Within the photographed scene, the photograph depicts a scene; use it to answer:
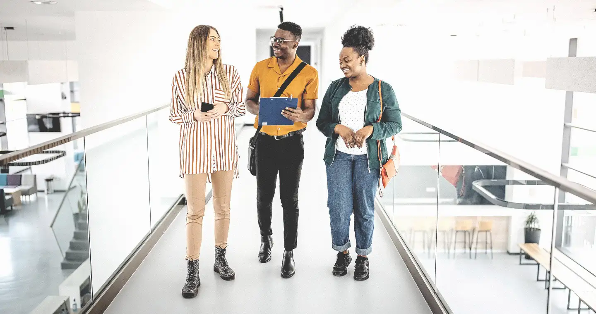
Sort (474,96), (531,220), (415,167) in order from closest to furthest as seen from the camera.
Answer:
(531,220)
(415,167)
(474,96)

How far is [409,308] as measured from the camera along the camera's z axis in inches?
102

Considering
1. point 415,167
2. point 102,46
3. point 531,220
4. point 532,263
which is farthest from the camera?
point 102,46

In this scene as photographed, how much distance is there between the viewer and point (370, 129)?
2.58m

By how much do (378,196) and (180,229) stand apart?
1.87 metres

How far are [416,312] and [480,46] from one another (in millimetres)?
13759

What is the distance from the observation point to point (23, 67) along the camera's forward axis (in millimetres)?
10320

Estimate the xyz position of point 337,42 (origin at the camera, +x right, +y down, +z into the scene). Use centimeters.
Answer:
(95, -274, 1181)

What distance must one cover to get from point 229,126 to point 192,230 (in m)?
0.60

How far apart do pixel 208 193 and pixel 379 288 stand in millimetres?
2527

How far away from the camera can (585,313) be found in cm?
661

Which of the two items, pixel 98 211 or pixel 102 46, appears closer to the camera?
pixel 98 211

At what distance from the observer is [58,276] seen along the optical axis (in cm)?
251

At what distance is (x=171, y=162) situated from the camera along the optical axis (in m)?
4.66

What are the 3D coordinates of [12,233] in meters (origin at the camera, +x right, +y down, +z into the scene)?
(-1.90, 0.51, 3.29)

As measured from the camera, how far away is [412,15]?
23.5ft

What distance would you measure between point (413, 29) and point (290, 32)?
8.49 metres

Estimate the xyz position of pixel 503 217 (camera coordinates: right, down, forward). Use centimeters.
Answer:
(111, 33, 267)

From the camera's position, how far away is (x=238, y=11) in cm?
982

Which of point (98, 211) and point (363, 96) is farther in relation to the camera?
point (98, 211)

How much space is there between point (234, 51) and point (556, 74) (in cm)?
804

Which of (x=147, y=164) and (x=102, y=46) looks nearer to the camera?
(x=147, y=164)

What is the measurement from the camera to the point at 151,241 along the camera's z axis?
339cm
